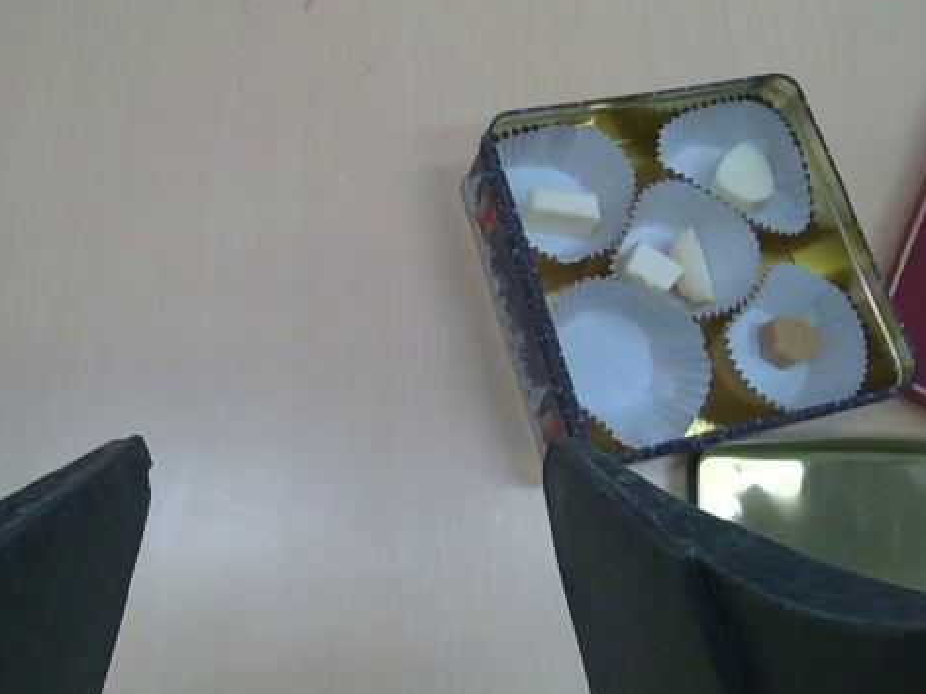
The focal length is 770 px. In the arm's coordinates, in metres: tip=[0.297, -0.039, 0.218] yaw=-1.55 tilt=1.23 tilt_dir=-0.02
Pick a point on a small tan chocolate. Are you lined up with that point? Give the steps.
Small tan chocolate: at (791, 340)
Going straight down, the gripper lands at: (313, 559)
Error right in the image: about 0.236 m
Error up in the image: about 0.105 m
Image right, in the arm's axes = (cos(yaw), sin(yaw)) = (cos(-1.55), sin(-1.55)) = (0.021, -1.000)
Image up, in the arm's axes = (-sin(yaw), cos(yaw)) = (1.000, 0.021)
Move = error right * image right + error up * image up = 0.236 * (0.021, -1.000) + 0.105 * (1.000, 0.021) = (0.110, -0.234) m
Goal = tip + move = (0.297, -0.039) + (0.110, -0.234) = (0.407, -0.273) m
Distance to move = sqrt(0.110^2 + (-0.234)^2) = 0.259 m
Lined up (within 0.02 m)? 0.259 >= 0.02, so no
